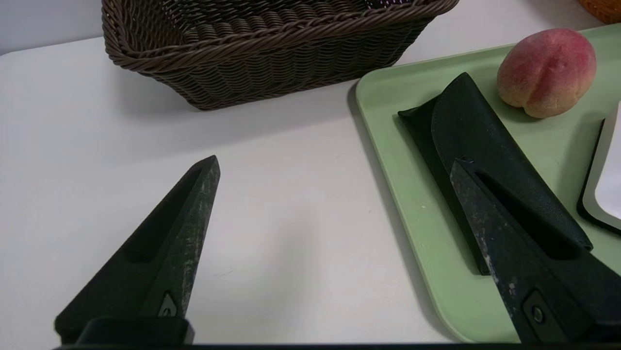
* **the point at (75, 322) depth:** 2 inches
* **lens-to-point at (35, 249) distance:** 11 inches
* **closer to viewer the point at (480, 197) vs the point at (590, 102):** The point at (480, 197)
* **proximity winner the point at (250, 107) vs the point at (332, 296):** The point at (332, 296)
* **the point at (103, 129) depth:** 13 inches
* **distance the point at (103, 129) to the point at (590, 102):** 20 inches
